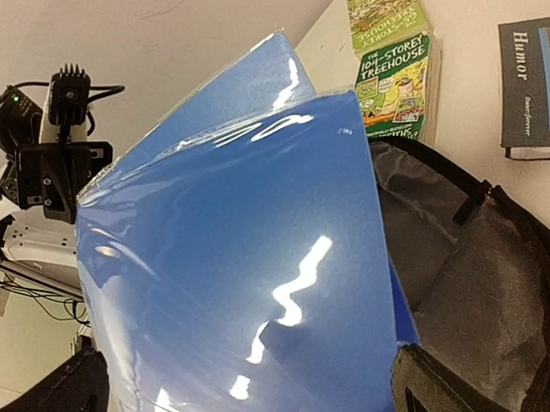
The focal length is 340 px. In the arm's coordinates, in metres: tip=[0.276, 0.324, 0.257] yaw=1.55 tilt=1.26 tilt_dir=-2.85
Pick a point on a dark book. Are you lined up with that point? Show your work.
Dark book: at (538, 86)
Going straight down, the gripper lands at: (451, 381)
Offset right in the picture ≈ 0.196 m
Offset up in the picture ≈ 0.226 m
Picture right, in the arm's axes = (cos(yaw), sin(yaw)) = (cos(1.55), sin(1.55)) = (0.021, 1.000)
Picture up, in the arm's axes = (-sin(yaw), cos(yaw)) = (-1.000, 0.021)
Move = offset right × picture right + offset up × picture up = 0.196 × (0.021, 1.000) + 0.226 × (-1.000, 0.021) = (-0.222, 0.201) m
New position = tip + move = (0.276, 0.324) + (-0.222, 0.201) = (0.054, 0.525) m
Distance to move = √((-0.222)² + 0.201²) = 0.299 m
Lined up (within 0.02 m)? 0.299 ≥ 0.02, so no
